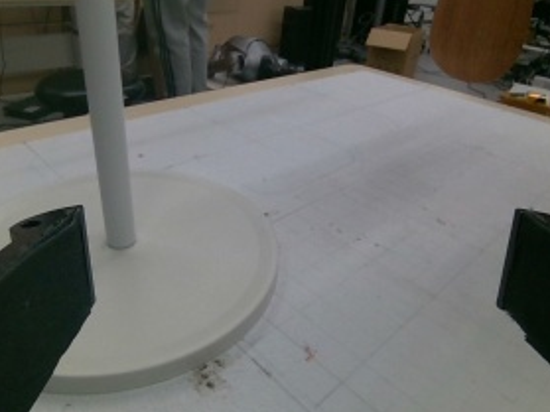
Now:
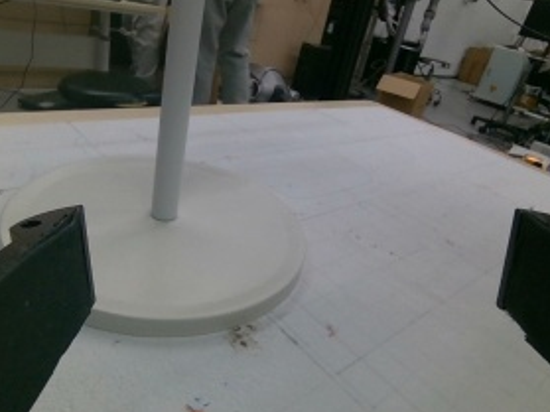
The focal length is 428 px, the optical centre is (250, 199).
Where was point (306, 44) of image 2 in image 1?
[288, 7]
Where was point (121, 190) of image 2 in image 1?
hidden
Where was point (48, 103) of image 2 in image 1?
[33, 108]
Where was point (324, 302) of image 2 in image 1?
[301, 318]
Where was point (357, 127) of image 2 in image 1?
[339, 98]
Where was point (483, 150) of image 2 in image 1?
[477, 104]
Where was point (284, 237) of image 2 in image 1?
[255, 247]
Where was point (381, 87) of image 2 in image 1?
[370, 42]
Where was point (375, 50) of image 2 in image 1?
[361, 3]
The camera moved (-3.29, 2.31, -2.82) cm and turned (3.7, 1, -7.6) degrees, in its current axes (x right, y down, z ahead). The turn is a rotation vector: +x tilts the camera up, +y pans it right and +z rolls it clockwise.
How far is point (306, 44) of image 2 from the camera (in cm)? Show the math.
In image 1: (288, 7)
Lens distortion: small
Corrected for the turn = (288, 7) rotated by (-3.7, -1, 7.6) degrees = (302, 46)
Disparity in x = 302 - 306 = -4 px, too small to triangulate
Depth by eye ≈ 334.8 cm
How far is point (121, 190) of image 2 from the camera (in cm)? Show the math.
In image 1: hidden, so can't triangulate
Depth by eye ≈ 33.4 cm
